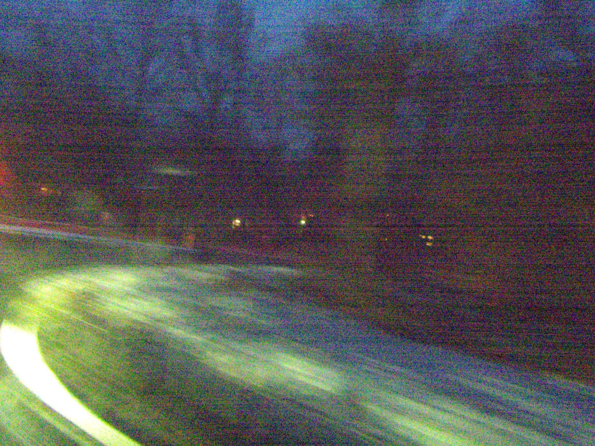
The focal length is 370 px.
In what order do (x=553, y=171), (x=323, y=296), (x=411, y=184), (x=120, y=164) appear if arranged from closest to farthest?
(x=411, y=184), (x=323, y=296), (x=553, y=171), (x=120, y=164)

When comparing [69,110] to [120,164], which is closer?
[69,110]

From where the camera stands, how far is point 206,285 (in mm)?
6756

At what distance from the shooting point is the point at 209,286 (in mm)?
6767

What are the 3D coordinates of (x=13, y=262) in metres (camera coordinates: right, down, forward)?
(-6.52, 0.89, 8.30)

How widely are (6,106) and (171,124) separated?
2989 centimetres

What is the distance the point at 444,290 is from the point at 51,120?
2951 centimetres

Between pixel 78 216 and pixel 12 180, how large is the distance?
320 inches

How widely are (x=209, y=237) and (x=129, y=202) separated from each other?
696 cm

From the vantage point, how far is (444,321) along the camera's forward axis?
643 cm

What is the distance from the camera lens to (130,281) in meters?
6.55

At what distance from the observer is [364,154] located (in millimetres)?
6514

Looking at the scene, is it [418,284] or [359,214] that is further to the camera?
[418,284]

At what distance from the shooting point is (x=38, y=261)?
9.14m

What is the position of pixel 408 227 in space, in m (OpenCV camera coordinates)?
(1.93, 0.08, 6.43)

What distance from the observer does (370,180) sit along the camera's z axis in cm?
652

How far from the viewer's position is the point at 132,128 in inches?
1154

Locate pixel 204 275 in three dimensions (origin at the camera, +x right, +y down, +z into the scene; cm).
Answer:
(-206, 113, 812)

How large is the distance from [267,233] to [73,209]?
15.7 meters

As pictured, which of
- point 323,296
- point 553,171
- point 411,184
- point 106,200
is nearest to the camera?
point 411,184

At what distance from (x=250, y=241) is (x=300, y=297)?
22602 mm

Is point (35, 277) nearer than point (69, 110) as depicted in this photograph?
Yes

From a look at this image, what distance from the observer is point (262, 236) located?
94.1 feet
